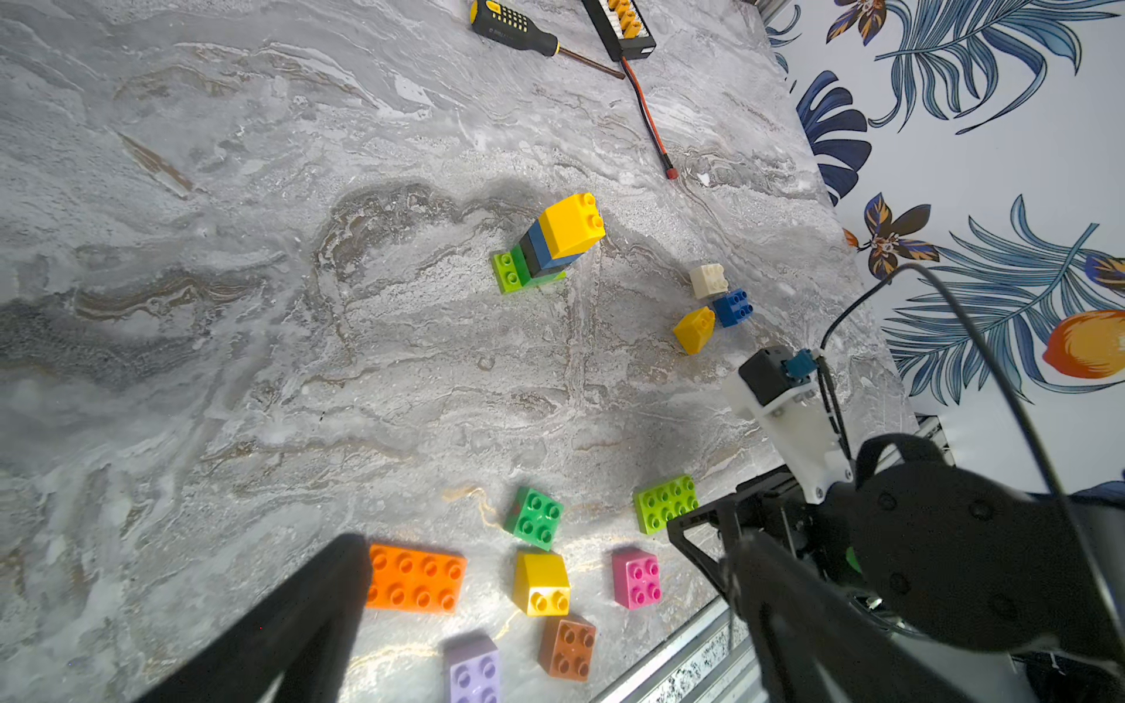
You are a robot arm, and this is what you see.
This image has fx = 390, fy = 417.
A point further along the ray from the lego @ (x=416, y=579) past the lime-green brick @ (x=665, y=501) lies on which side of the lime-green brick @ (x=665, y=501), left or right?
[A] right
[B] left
A
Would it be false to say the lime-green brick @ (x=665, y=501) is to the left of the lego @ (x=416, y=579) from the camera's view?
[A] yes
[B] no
A
